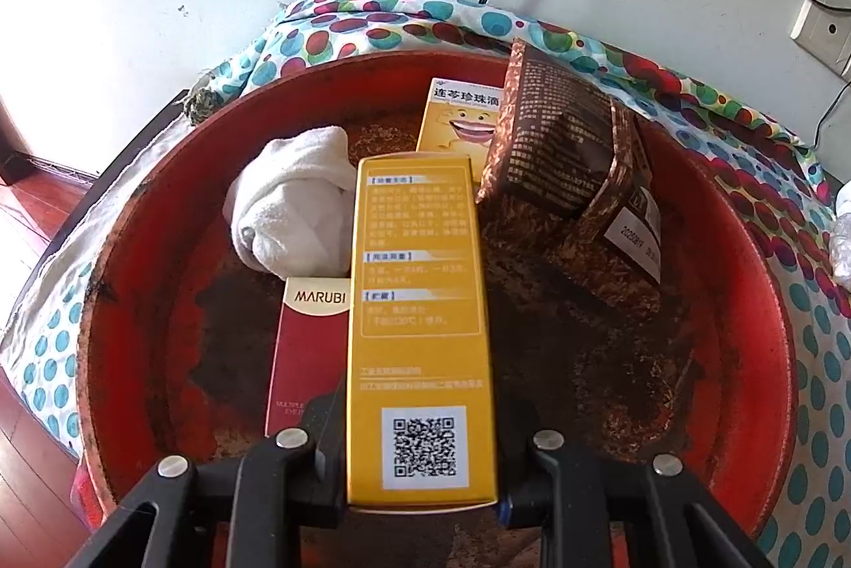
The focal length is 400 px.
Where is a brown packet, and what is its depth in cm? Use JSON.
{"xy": [557, 151], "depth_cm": 14.5}
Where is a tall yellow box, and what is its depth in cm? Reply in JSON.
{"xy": [420, 327], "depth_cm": 8.4}
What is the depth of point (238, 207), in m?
0.15
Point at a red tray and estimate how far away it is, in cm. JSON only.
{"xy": [751, 327], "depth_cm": 15.4}
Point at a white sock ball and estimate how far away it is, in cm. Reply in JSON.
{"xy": [296, 212], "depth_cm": 14.5}
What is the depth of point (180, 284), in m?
0.17
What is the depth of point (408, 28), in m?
0.27
